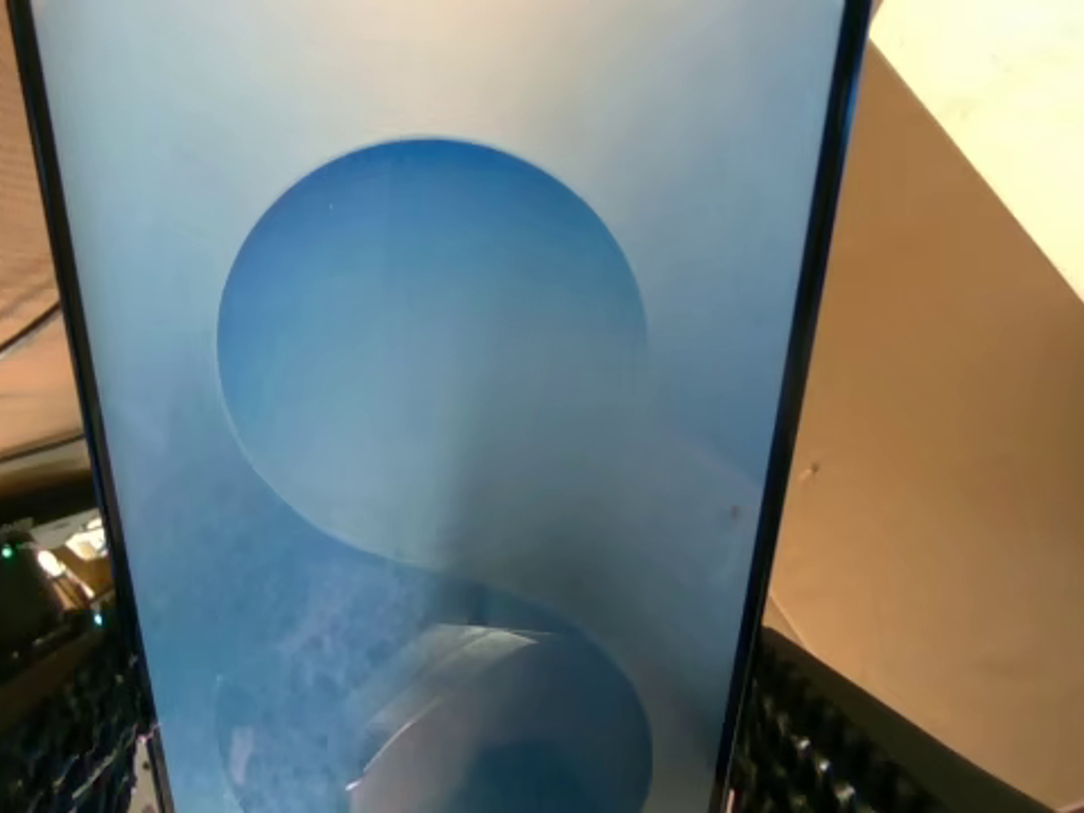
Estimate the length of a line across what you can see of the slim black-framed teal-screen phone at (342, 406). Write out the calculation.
True size ≈ 7.3 cm
Edge pixels: (84, 406), (798, 406)
Size in the image = 798 - 84 = 714 px
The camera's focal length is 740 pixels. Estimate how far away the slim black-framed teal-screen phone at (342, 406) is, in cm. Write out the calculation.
Depth = focal length * true size / size in the image = 740 * 7.3 / 714 = 7.6 cm
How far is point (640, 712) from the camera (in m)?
0.09
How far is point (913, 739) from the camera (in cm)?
6.5
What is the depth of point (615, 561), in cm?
8.1
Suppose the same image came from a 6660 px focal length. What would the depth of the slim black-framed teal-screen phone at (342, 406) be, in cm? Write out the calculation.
Depth = focal length * true size / size in the image = 6660 * 7.3 / 714 = 68.1 cm
